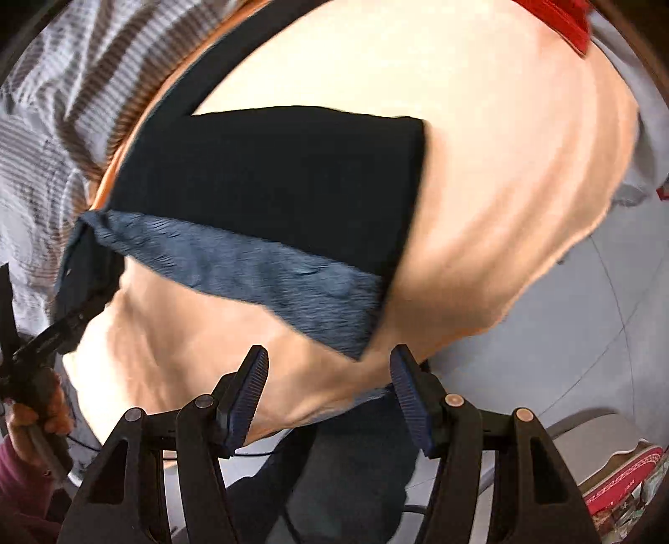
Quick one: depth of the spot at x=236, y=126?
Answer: 16.6 centimeters.
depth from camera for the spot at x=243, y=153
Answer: 15.9 centimeters.
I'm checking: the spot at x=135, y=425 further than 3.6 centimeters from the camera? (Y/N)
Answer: Y.
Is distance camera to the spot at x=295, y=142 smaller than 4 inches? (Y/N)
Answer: N.
